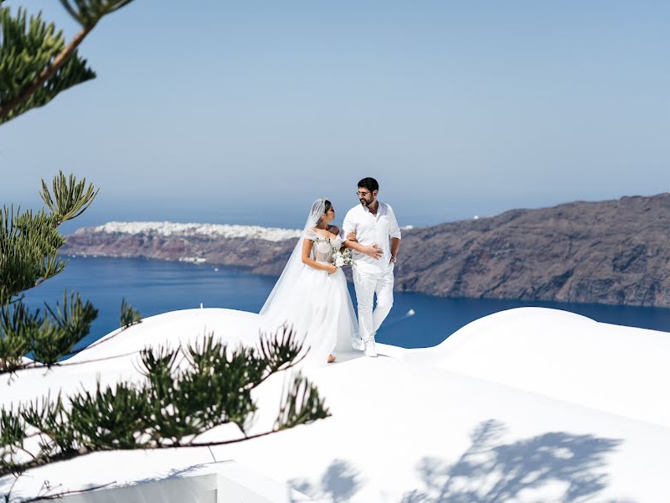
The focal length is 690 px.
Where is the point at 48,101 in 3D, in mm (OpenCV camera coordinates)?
(-814, -424, 1961)

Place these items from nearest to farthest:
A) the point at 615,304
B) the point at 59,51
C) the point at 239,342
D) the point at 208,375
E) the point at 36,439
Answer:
1. the point at 59,51
2. the point at 208,375
3. the point at 239,342
4. the point at 36,439
5. the point at 615,304

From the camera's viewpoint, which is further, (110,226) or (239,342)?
(110,226)

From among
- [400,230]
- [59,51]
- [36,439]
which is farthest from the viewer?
[400,230]

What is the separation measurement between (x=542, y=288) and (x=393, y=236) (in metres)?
23.2

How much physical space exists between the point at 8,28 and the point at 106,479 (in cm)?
327

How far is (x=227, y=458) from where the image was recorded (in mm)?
4613

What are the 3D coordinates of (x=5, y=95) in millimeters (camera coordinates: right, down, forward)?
(-851, -401, 1784)

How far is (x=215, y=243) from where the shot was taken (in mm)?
31187

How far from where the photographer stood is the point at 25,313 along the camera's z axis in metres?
2.43

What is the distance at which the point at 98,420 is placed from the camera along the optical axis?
235cm

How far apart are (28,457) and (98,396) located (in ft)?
9.69

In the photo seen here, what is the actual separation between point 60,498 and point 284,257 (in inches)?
916

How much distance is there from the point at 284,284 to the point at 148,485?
280 cm

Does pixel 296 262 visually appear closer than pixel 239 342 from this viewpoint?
No

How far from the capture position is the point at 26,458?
4.72 metres

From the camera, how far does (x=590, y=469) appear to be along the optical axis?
412 cm

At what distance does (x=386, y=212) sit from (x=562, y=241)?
85.6 feet

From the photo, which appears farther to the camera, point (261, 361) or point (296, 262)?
point (296, 262)

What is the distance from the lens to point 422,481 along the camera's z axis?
13.7 ft

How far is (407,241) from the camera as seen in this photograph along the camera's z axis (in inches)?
1207

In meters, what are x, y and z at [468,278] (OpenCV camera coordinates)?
(5.40, 1.10, 28.15)

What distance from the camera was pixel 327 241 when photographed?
5804mm
